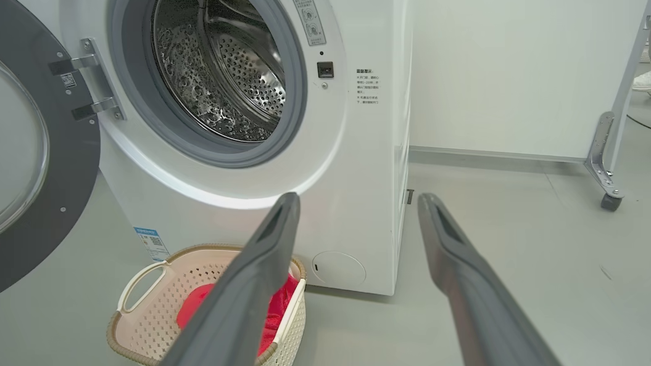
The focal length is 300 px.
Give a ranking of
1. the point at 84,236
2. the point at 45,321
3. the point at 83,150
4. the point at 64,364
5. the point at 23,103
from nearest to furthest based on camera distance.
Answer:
the point at 23,103 → the point at 83,150 → the point at 64,364 → the point at 45,321 → the point at 84,236

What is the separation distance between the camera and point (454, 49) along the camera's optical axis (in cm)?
80.0

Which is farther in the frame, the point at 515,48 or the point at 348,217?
the point at 515,48

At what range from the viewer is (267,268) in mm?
77

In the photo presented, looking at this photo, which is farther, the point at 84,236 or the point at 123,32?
the point at 84,236

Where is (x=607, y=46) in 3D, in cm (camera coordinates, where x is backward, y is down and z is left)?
(-67.7, -34.0, -70.2)

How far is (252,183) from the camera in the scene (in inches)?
21.15

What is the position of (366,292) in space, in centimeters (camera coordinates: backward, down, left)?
(-62.8, 22.5, -8.6)

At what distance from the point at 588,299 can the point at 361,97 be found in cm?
60.5

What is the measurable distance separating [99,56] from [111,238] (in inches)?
23.58

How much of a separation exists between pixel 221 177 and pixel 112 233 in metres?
0.578

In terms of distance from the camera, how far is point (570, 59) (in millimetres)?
720

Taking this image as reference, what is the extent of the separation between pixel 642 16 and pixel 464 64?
40.9cm

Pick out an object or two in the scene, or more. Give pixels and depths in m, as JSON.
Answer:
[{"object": "caster", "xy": [610, 203], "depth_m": 0.745}]

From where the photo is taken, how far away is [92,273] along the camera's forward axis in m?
0.775

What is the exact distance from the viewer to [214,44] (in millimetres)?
767

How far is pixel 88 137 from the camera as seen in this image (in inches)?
19.16

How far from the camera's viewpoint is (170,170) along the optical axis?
0.578 meters
